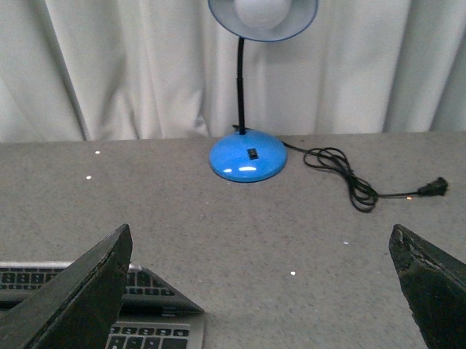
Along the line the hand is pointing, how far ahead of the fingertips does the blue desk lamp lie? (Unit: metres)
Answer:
0.281 m
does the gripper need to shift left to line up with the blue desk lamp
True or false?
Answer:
false
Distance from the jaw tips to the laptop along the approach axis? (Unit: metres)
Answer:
0.137 m
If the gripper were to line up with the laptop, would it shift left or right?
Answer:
left
